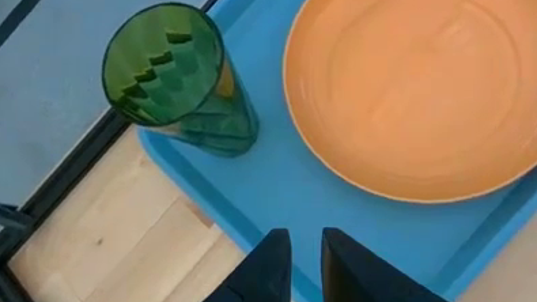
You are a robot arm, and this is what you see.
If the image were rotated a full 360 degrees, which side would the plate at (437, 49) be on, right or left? Right.
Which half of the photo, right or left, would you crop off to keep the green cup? Right.
